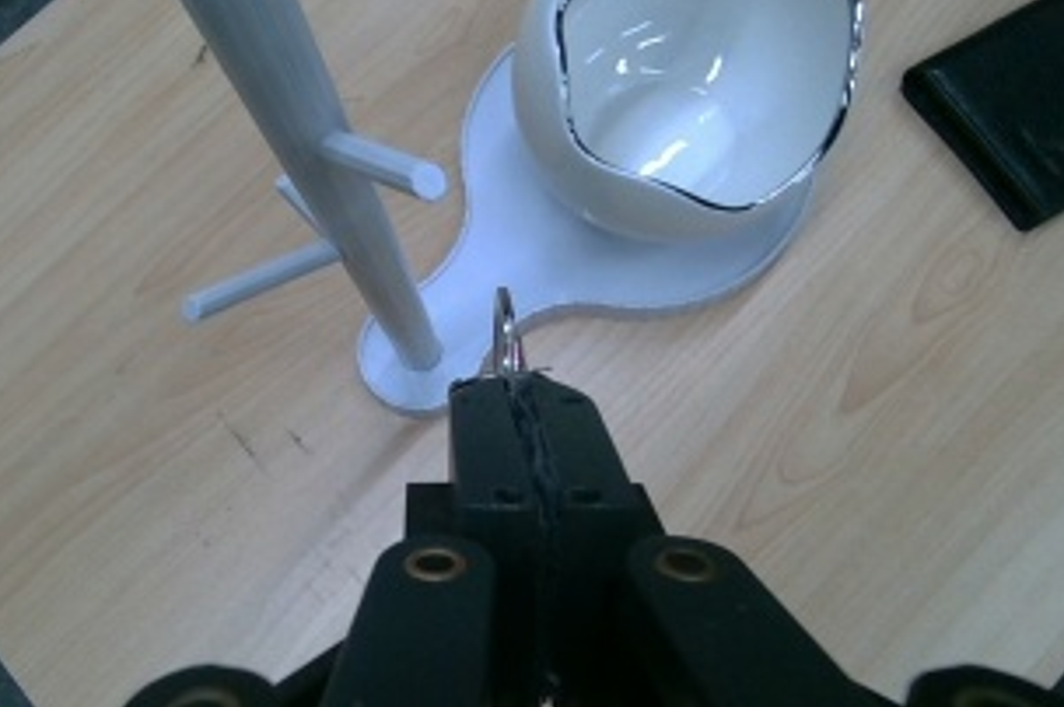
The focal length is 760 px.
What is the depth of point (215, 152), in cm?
40.2
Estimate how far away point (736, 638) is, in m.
0.061
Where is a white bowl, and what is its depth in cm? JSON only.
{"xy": [680, 75], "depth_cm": 36.2}
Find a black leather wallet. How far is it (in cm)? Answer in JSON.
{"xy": [1048, 96], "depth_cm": 34.6}
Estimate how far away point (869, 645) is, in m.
0.311
